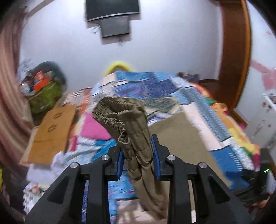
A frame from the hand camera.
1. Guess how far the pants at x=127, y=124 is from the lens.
About 3.5 inches
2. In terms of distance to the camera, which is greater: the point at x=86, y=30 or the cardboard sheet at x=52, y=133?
The point at x=86, y=30
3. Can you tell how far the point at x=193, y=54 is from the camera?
About 61.5 inches
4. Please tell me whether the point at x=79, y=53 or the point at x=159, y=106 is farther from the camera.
The point at x=79, y=53
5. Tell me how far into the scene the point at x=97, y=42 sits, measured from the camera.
About 46.0 inches
